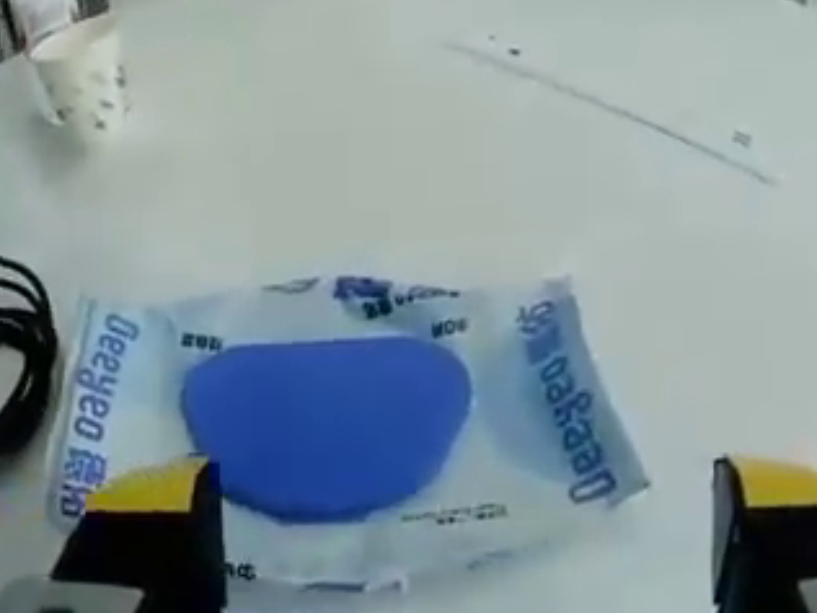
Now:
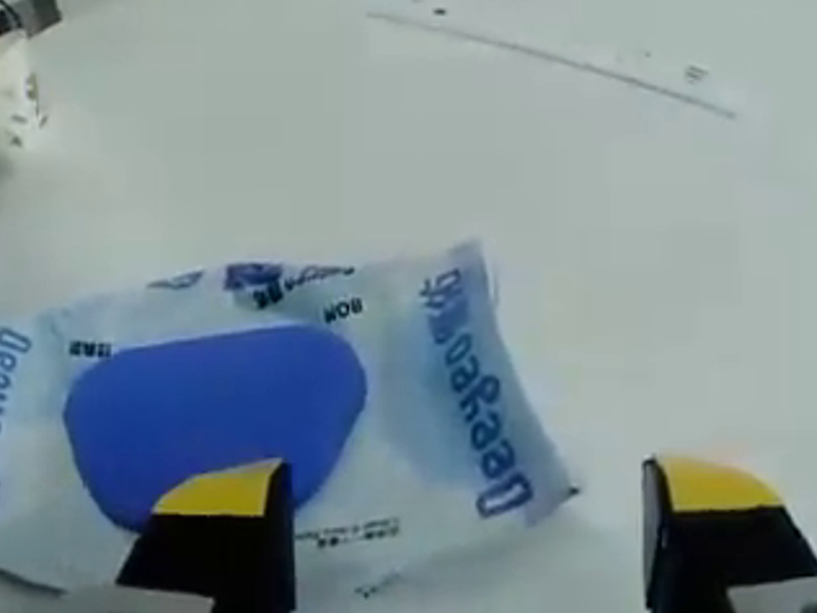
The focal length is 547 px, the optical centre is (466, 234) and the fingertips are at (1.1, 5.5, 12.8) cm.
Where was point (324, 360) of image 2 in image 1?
[434, 370]
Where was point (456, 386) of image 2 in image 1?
[551, 398]
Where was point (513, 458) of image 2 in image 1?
[601, 457]
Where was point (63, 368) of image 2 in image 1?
[175, 357]
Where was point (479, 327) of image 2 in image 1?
[572, 351]
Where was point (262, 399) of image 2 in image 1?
[375, 400]
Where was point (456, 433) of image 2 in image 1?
[550, 436]
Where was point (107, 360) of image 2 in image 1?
[219, 354]
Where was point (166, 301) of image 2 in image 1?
[280, 304]
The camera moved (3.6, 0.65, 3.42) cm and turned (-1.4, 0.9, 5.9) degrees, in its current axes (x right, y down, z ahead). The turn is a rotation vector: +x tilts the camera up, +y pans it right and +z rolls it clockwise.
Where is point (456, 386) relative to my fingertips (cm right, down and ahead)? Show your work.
In image 1: (551, 398)
Lens distortion: small
Corrected for the turn = (551, 398) rotated by (1.4, -0.9, -5.9) degrees = (557, 374)
Shift in x = 557 − 456 = 101 px
Pixels from centre = 557 − 466 = 91 px
Depth = (focal length × move right − pixels from centre × move ahead) / shift = (547 × 3.6 − 91 × 3.42) / 101 = (1969.2 − 311.22) / 101 = 1657.98 / 101 = 16.4 cm
Right of the camera = (x − centre x) × depth / focal length = (456 − 466) × 16.4 / 547 = -0.3 cm
Down from the camera = (y − centre y) × depth / focal length = (386 − 234) × 16.4 / 547 = 4.6 cm
From the fingertips = (right, down, depth) − fingertips = (-0.3, 4.6, 16.4) − (1.1, 5.5, 12.8) = (-1.4, -0.9, 3.6) cm
Between the fingers? no
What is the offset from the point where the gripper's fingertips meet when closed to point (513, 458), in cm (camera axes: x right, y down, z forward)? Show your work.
In image 1: (601, 457)
Lens distortion: too large to triangulate
Depth by eye ≈ 13.2 cm
Right of the camera ≈ 1.2 cm
Down from the camera ≈ 5.8 cm
From the fingertips = (right, down, depth) − fingertips = (1.2, 5.8, 13.2) − (1.1, 5.5, 12.8) = (0.1, 0.3, 0.4) cm
Between the fingers? yes
